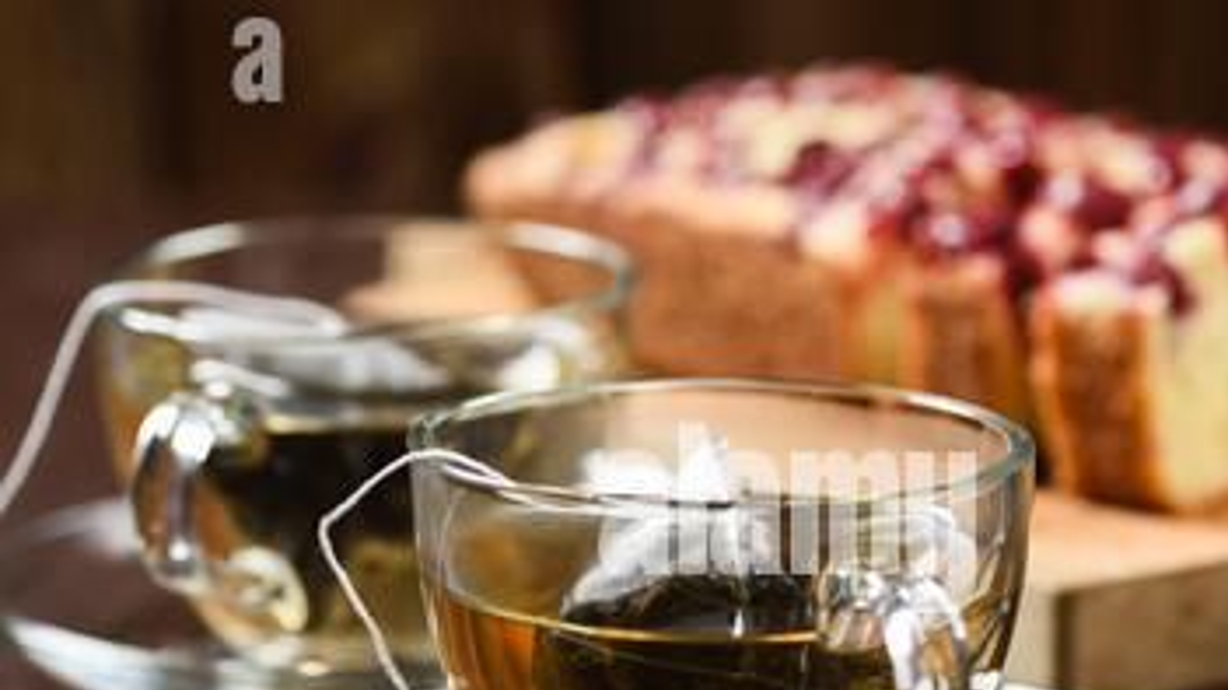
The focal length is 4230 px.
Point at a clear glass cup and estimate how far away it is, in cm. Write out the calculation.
Pixel: (722, 614)
Endpoints: (435, 621), (1016, 607)
Size in the image = sqrt((1016 - 435)**2 + (621 - 607)**2) = 581 px
Actual size ~ 8.6 cm
Distance = focal length * actual size / size in the image = 4230 * 8.6 / 581 = 62.6 cm
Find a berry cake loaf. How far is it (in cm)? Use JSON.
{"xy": [1019, 271], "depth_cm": 88.6}
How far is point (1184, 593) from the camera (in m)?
0.785
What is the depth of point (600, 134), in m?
1.075
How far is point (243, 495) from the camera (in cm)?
74.1
